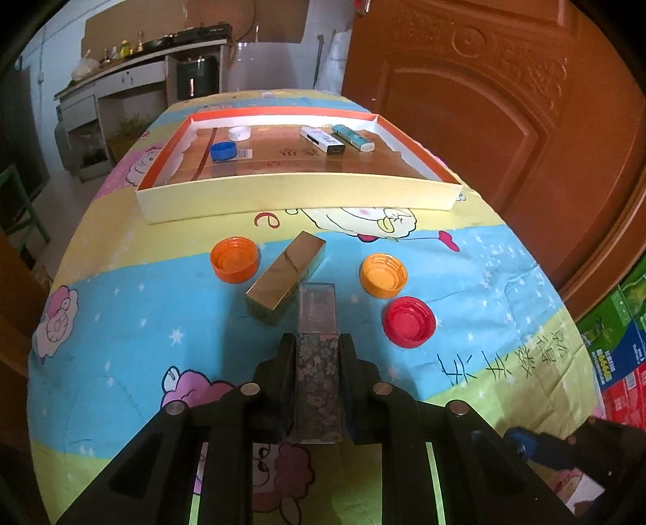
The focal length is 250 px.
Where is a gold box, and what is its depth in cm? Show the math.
Location: (285, 279)
Edge pixels: (271, 264), (299, 284)
Span in the image = √((299 − 271)² + (284 − 264)²) = 34 px
Physical span ≈ 2.0 cm
Depth = focal length × physical span / span in the image = 250 × 2.0 / 34 = 14.7 cm
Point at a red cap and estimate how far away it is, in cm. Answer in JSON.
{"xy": [409, 321], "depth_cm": 14.1}
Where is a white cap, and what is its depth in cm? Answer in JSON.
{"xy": [239, 133], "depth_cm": 27.3}
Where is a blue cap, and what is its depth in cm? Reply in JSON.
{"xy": [223, 152], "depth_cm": 23.1}
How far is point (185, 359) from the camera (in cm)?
11.3
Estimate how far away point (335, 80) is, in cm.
106.7
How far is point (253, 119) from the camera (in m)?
0.31
